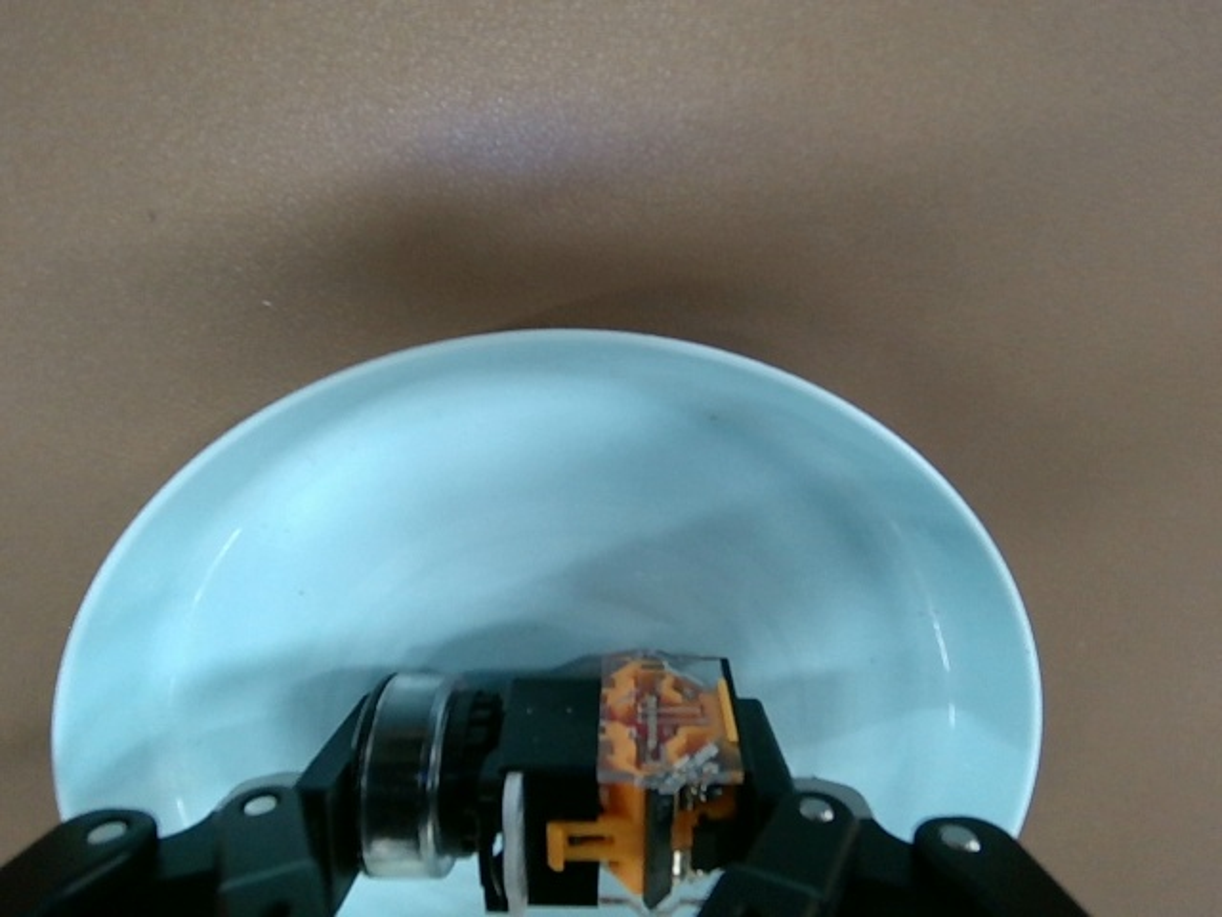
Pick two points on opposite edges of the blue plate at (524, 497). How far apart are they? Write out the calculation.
Actual size ≈ 15.9 cm
Edges: (97, 579), (1013, 584)
Apparent size = √((1013 − 97)² + (584 − 579)²) = 916 px
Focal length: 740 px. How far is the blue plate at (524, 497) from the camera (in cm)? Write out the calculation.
Depth = focal length × actual size / apparent size = 740 × 15.9 / 916 = 12.8 cm
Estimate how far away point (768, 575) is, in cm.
14.8
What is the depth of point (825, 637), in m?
0.153
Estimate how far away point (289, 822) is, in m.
0.108
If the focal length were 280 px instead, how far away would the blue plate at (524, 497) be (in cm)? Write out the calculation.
Depth = focal length × actual size / apparent size = 280 × 15.9 / 916 = 4.9 cm
